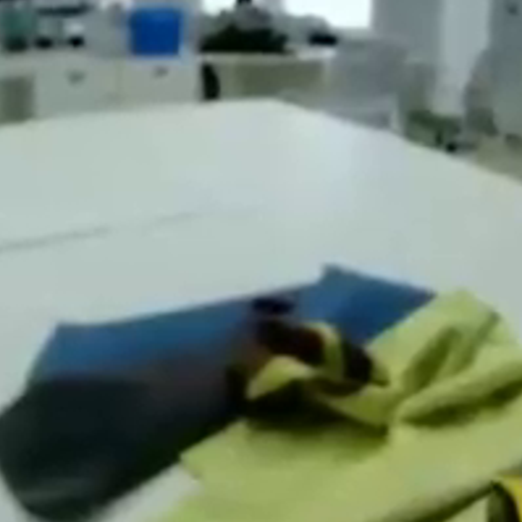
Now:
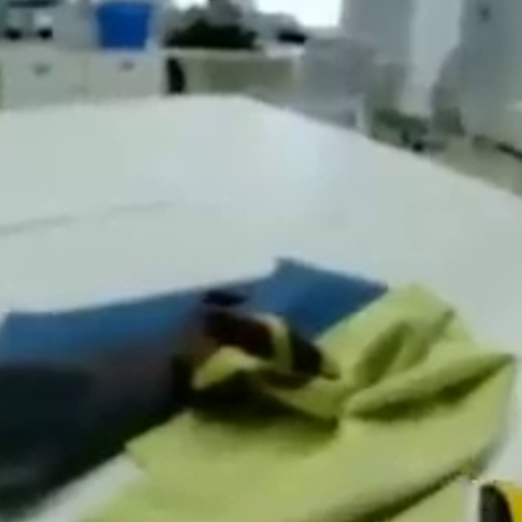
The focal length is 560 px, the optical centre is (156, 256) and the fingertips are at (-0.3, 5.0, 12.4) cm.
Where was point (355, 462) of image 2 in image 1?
[406, 468]
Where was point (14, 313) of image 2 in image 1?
[63, 325]
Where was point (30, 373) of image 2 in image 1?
[83, 385]
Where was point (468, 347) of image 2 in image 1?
[513, 351]
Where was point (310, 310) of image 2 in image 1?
[359, 317]
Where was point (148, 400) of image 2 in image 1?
[202, 410]
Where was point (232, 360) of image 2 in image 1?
[285, 369]
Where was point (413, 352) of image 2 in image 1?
[460, 357]
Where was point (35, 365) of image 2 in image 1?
[88, 377]
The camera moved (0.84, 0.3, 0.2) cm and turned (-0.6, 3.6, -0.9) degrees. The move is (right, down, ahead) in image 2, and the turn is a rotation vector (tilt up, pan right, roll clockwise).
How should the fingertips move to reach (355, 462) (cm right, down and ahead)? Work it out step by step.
In image 1: (406, 468)
Lens distortion: too large to triangulate
Estimated depth: about 24.5 cm
Right of the camera: about 9.6 cm
Down from the camera: about 10.0 cm
From the fingertips = (right, down, depth) - fingertips = (9.6, 10.0, 24.5) - (-0.3, 5.0, 12.4) = (9.9, 5.0, 12.1) cm
Between the fingers? no
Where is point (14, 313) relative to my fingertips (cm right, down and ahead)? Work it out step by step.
In image 1: (63, 325)
Lens distortion: too large to triangulate
Estimated depth: about 36.3 cm
Right of the camera: about -9.5 cm
Down from the camera: about 3.8 cm
From the fingertips = (right, down, depth) - fingertips = (-9.5, 3.8, 36.3) - (-0.3, 5.0, 12.4) = (-9.2, -1.2, 23.9) cm
Between the fingers? no
